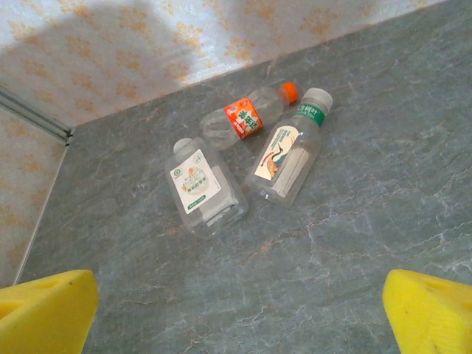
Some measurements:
Q: Looking from the camera, should the label 'the orange cap at pixel x=289, y=92 is on the left of the white-capped bottle at pixel x=210, y=200' be rejected?
A: yes
Q: If the image were displayed upside down on a monitor, which of the orange cap at pixel x=289, y=92 or the white-capped bottle at pixel x=210, y=200 would a viewer see further down the screen?
A: the orange cap
